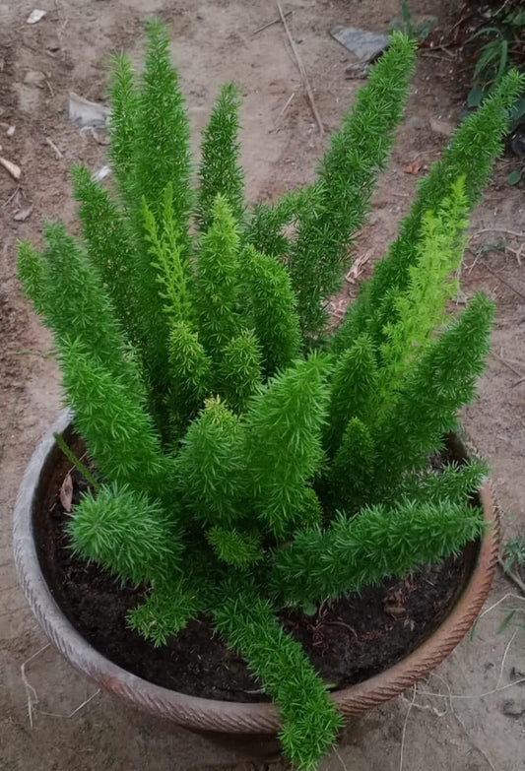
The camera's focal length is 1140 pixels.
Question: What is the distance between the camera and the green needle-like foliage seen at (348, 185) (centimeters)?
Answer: 83.3

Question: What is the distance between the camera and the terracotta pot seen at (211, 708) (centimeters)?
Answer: 79.3

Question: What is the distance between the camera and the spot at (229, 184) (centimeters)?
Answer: 85.8

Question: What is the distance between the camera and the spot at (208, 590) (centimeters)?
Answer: 80.0

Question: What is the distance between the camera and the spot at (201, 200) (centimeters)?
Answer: 86.5

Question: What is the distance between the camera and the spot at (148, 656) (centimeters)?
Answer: 87.0

